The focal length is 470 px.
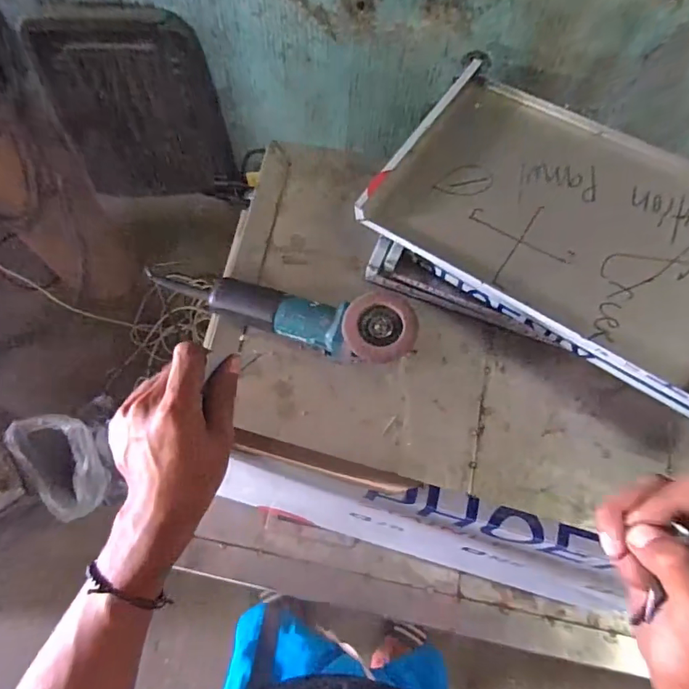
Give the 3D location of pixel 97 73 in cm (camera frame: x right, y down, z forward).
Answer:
(-70.8, -75.9, 137.9)

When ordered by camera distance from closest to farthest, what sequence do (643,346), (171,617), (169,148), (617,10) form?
(643,346) < (617,10) < (171,617) < (169,148)

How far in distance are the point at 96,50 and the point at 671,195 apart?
1420 millimetres

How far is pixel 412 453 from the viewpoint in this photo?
63.9 centimetres

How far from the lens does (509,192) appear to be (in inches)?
27.76

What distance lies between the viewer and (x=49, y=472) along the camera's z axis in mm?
1085

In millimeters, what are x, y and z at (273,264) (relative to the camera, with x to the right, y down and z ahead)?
(-111, -117, 730)

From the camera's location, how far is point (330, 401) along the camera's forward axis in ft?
2.174

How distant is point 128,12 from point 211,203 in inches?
20.65

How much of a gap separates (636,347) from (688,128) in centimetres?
80.2

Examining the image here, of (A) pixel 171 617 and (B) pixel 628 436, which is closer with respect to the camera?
(B) pixel 628 436

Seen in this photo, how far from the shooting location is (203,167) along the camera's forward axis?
62.71 inches

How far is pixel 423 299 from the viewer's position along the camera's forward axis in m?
0.710

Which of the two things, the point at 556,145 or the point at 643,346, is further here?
the point at 556,145

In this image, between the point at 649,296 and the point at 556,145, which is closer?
the point at 649,296

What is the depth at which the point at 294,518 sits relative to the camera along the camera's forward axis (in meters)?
0.601

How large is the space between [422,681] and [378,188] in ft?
2.183

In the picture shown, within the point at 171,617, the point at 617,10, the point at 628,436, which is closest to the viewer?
the point at 628,436

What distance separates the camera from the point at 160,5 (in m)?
1.207

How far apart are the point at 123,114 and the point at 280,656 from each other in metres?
1.550

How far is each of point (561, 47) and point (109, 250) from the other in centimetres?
122.6

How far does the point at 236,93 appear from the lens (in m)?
1.384

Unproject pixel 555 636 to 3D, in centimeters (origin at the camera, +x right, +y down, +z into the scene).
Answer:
(25.3, 35.6, 56.3)
